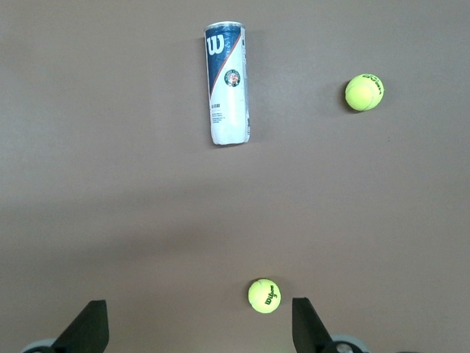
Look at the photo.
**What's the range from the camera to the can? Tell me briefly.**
21.5in.

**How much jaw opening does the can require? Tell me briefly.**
About 2.8in, judging by the image.

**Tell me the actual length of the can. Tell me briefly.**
Roughly 8.3in at its longest.

